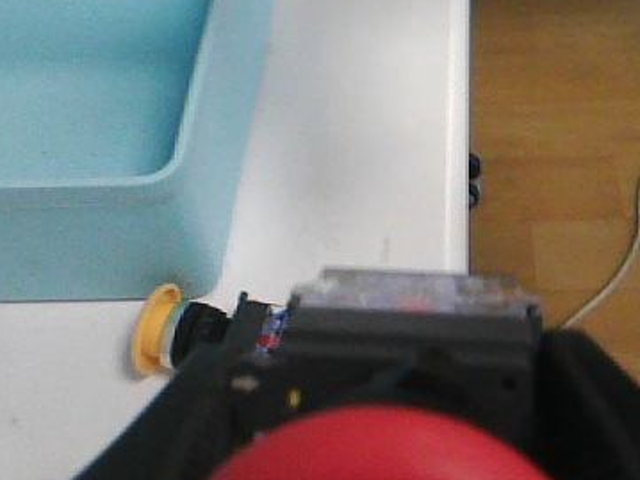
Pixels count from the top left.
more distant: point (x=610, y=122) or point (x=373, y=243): point (x=610, y=122)
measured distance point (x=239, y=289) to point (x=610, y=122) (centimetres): 118.9
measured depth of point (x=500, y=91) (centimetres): 152.9
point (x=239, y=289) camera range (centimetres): 42.7
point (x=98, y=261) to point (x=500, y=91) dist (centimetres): 123.6
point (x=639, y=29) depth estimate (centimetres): 156.7
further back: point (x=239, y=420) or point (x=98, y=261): point (x=98, y=261)
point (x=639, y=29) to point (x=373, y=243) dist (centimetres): 133.1
